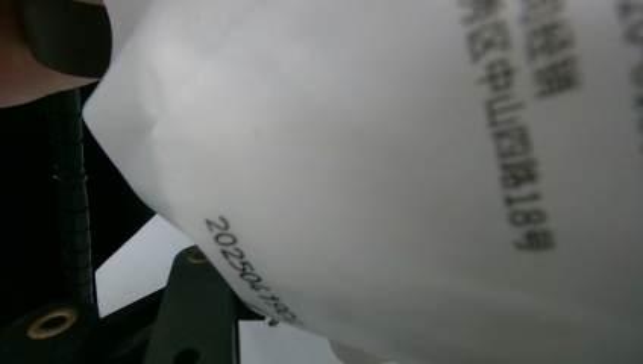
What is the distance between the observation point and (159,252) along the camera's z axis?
1.070 feet

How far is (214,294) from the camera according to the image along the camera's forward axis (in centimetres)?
7.6

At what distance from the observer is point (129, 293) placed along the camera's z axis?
0.30 metres

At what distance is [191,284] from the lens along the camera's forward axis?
0.08 meters

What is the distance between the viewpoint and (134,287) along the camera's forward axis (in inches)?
12.05
